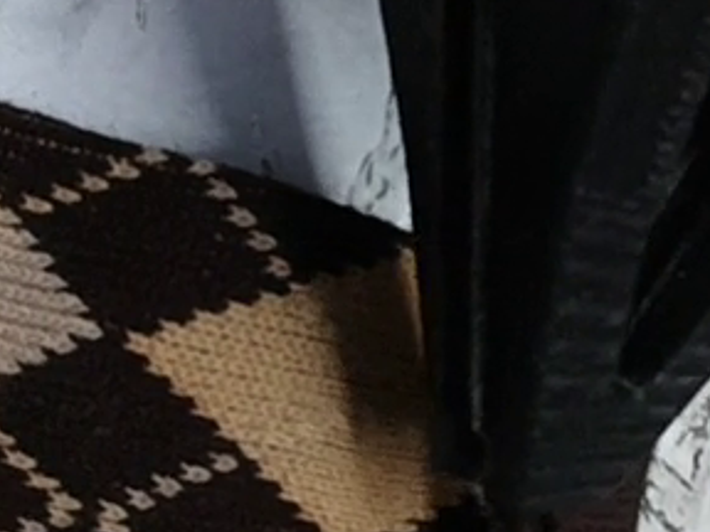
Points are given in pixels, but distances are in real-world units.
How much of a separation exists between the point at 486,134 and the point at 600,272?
0.045 feet

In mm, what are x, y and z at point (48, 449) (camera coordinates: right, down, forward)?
(-32, 18, 81)

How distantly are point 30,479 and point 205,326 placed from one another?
2.4 cm

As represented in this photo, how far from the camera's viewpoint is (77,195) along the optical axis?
0.279ft

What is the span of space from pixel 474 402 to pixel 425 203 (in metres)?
0.02

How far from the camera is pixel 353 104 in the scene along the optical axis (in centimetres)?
9.9

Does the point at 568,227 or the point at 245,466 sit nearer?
the point at 568,227

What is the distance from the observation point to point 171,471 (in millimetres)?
84

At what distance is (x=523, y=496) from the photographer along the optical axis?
0.07m

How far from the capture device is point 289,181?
9.6cm

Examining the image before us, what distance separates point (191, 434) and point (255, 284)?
0.056 ft

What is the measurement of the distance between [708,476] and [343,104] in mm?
72

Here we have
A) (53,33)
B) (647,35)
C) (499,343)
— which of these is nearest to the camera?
(647,35)

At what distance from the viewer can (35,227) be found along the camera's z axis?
83mm

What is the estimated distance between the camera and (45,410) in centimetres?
8.1

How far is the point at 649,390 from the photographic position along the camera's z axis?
0.07 meters

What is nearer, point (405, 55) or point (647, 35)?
point (647, 35)

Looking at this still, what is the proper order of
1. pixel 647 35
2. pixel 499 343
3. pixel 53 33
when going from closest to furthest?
pixel 647 35 < pixel 499 343 < pixel 53 33

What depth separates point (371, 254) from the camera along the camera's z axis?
92 mm

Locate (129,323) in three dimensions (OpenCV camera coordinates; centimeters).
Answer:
(-2.3, 0.6, 8.4)

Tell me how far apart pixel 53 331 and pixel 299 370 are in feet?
0.09

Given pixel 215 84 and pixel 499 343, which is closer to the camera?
pixel 499 343

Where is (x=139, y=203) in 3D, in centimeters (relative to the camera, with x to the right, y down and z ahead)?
(-2.3, -0.7, 8.7)
